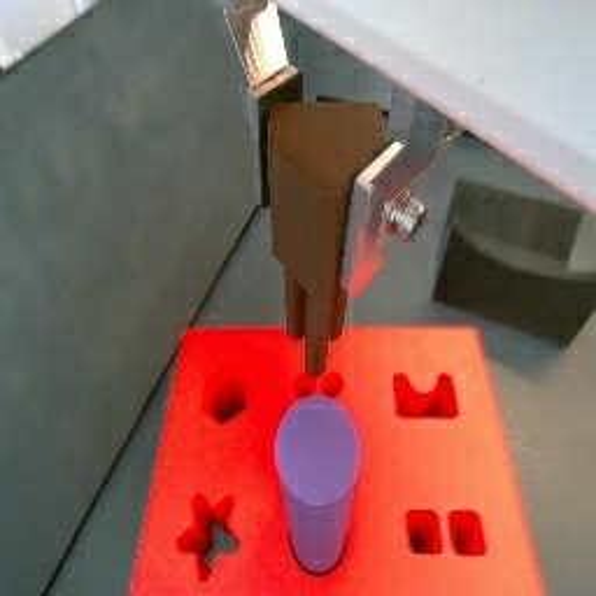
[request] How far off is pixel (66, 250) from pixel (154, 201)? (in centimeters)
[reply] 8.5 centimeters
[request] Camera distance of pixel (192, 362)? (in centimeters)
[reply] 27.9 centimeters
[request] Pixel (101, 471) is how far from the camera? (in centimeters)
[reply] 28.3 centimeters
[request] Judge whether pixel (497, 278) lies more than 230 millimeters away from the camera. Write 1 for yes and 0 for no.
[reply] 1
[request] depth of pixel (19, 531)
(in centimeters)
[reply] 24.6 centimeters
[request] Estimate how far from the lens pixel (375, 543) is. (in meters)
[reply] 0.212 meters
